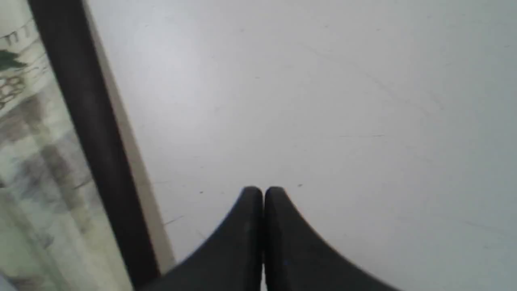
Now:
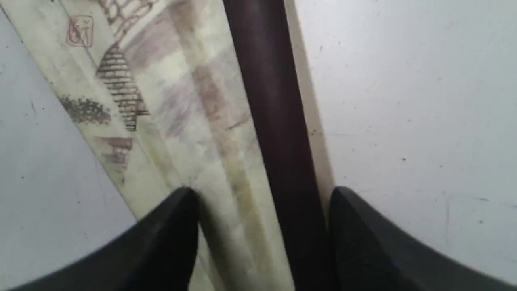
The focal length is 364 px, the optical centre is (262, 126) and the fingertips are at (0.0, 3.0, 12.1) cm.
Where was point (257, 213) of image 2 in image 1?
[102, 247]
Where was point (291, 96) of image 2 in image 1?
[120, 161]
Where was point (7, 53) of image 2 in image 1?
out of view
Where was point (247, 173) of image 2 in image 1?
[92, 218]
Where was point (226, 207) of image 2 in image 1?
[76, 245]
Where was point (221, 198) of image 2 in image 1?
[72, 239]
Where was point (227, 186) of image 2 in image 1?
[76, 230]
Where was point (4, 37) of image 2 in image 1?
out of view
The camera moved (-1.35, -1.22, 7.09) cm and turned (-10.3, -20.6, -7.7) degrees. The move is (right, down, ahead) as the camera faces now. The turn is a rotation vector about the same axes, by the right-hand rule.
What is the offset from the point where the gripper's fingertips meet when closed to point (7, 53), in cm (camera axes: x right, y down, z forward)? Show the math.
Match in image 1: out of view, so can't triangulate
Depth ~ 18.8 cm
Right of the camera = (x - centre x) * depth / focal length = (7 - 262) * 18.8 / 364 = -13.2 cm
Down from the camera = (y - centre y) * depth / focal length = (53 - 126) * 18.8 / 364 = -3.8 cm
From the fingertips = (right, down, depth) - fingertips = (-13.2, -3.8, 18.8) - (0.0, 3.0, 12.1) = (-13.2, -6.8, 6.7) cm
Between the fingers? no
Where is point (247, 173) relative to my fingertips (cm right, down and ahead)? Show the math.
Match in image 1: (92, 218)
Lens distortion: small
With the camera's turn undone = (92, 218) rotated by (10.3, 20.6, 7.7) degrees = (231, 132)
Parallax in y = 132 - 173 = -41 px
Pixels from centre = 132 - 126 = 6 px
Depth = (focal length * move down - pixels from centre * move ahead) / parallax = (364 * (-1.22) - 6 * 7.09) / (-41) = (-444.08 - 42.54) / (-41) = -486.62 / (-41) = 11.9 cm
Right of the camera = (x - centre x) * depth / focal length = (247 - 262) * 11.9 / 364 = -0.5 cm
Down from the camera = (y - centre y) * depth / focal length = (173 - 126) * 11.9 / 364 = 1.5 cm
From the fingertips = (right, down, depth) - fingertips = (-0.5, 1.5, 11.9) - (0.0, 3.0, 12.1) = (-0.5, -1.5, -0.2) cm
Between the fingers? maybe
